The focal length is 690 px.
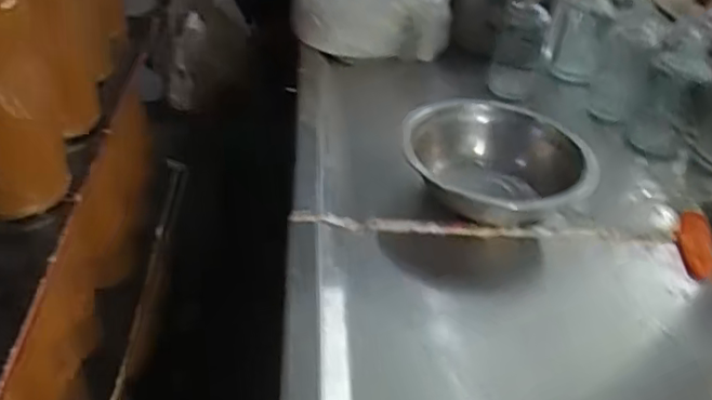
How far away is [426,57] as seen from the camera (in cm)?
84.8

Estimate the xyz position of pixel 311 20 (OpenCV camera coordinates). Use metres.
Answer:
(-0.059, -0.238, 0.915)

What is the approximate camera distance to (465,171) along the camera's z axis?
64.5cm

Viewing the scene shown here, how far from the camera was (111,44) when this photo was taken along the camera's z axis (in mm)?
786

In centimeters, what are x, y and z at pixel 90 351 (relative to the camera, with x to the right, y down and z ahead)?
(-25.0, 14.3, 65.1)

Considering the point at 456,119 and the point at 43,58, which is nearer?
the point at 43,58

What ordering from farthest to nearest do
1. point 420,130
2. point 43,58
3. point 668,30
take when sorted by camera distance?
point 668,30
point 420,130
point 43,58

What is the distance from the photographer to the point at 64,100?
21.98 inches

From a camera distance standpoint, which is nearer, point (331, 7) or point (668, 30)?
point (668, 30)

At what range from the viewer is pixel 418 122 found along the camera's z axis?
2.088 ft

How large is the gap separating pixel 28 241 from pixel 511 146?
0.41 m

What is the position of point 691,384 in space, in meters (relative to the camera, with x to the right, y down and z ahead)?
(0.312, 0.171, 0.643)

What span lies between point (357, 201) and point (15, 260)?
0.928 feet

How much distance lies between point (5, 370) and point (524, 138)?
0.45 m

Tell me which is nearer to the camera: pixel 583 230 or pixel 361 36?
pixel 583 230

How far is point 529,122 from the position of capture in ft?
2.05

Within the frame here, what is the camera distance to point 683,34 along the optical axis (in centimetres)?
74.3

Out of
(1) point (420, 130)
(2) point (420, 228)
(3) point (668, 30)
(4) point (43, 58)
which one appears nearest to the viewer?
(4) point (43, 58)

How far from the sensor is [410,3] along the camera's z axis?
0.83m

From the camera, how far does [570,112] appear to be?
817 millimetres

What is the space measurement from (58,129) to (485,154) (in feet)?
1.23

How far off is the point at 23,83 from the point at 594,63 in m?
0.60

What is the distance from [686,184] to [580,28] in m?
0.23
